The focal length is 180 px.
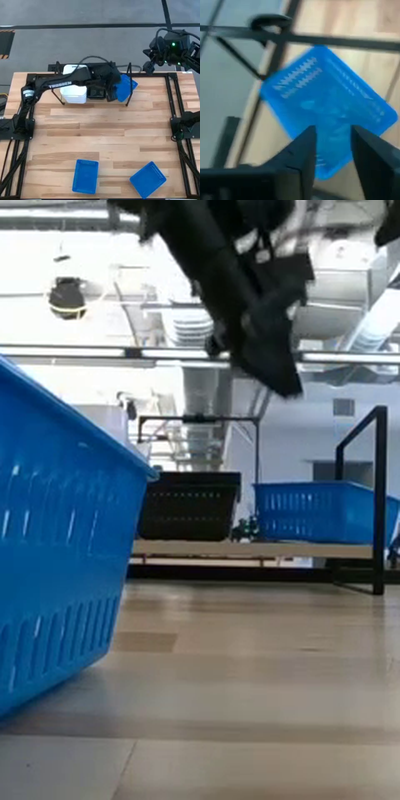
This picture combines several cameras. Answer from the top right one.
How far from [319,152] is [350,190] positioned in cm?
7.8

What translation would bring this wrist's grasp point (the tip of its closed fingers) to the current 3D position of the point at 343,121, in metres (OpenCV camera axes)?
(0.046, 0.013, 0.159)

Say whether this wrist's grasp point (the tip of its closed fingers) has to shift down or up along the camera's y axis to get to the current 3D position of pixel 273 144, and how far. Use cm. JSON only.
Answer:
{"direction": "down", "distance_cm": 5.7}

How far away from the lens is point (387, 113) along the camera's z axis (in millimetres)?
209

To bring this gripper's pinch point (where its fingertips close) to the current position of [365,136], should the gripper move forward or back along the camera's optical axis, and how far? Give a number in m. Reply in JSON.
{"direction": "back", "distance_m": 0.024}

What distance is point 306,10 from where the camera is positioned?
1.372 feet

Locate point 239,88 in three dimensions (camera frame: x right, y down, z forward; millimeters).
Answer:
(-477, -95, 1487)

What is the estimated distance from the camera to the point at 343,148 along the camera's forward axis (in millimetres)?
256

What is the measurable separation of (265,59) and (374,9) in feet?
0.832

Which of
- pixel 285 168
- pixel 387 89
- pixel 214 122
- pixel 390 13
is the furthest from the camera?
pixel 214 122

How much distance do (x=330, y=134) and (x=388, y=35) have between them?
0.228 m

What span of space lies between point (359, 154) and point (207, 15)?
7.348 ft

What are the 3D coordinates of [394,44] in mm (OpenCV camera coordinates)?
(78, -46, 142)

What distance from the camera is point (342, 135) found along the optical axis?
26.2cm

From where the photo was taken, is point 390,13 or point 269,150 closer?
point 269,150

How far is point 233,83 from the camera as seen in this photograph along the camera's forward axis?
152.5cm

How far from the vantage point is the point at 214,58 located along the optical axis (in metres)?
1.685

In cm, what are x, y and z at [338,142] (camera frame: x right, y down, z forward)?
(5.7, 6.3, 26.1)

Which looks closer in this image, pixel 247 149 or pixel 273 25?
pixel 247 149

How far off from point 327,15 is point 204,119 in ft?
4.633

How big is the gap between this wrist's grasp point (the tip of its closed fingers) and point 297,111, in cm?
18.0

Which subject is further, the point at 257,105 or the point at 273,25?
the point at 273,25

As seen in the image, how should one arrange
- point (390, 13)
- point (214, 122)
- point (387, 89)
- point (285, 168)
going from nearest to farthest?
point (285, 168)
point (387, 89)
point (390, 13)
point (214, 122)

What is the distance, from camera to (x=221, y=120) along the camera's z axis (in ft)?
4.727

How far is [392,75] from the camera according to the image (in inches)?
12.14

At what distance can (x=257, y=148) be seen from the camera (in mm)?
322

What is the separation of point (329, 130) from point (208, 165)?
1355 mm
